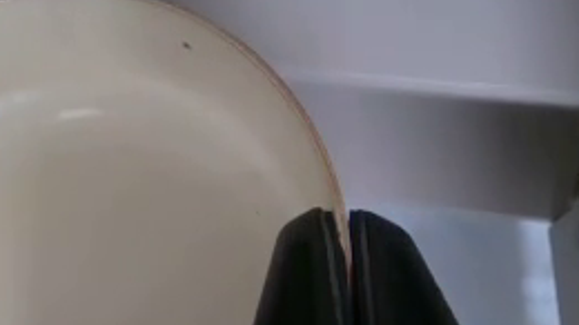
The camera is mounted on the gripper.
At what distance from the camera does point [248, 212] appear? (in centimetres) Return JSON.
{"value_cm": 15.5}
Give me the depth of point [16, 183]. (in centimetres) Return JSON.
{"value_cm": 16.9}
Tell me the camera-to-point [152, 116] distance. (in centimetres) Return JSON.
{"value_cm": 16.5}
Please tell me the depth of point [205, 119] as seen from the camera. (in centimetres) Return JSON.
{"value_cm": 16.1}
